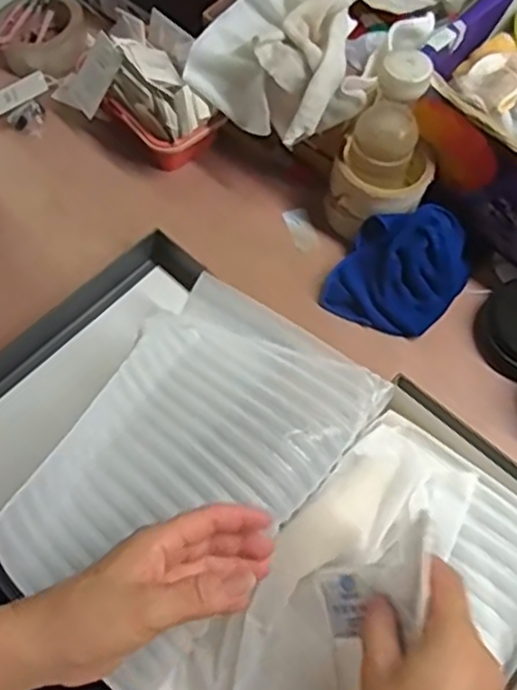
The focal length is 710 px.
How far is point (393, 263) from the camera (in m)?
0.617
